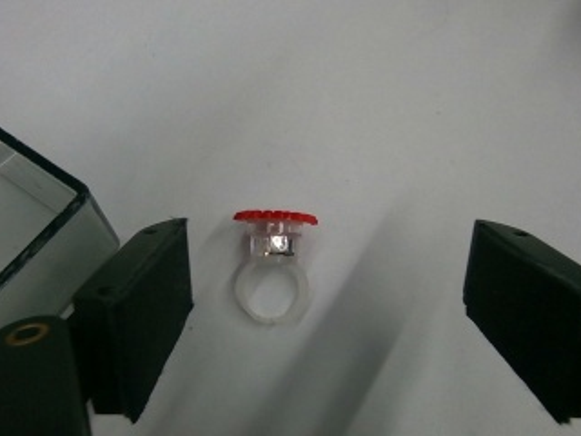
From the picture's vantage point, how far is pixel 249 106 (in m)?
0.141

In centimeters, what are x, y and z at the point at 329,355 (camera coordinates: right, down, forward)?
(1.1, 4.0, 11.5)

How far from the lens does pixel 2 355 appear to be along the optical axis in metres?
0.052

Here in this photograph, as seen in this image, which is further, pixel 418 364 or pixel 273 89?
pixel 273 89

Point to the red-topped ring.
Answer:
[273,266]

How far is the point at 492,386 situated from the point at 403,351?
0.098 feet

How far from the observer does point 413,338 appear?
121 millimetres

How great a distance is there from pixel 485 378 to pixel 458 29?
0.476 feet

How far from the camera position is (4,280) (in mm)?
67

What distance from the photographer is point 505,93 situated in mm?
165

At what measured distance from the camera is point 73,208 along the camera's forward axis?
73mm

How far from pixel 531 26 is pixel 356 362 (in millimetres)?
177

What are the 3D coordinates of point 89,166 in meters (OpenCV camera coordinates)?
(-0.063, -0.016, 0.123)

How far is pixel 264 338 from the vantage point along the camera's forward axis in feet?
0.372

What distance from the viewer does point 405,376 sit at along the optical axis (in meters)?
0.116

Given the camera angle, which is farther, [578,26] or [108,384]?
[578,26]

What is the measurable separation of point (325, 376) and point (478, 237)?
5.8 centimetres

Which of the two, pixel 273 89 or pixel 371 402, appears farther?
pixel 273 89
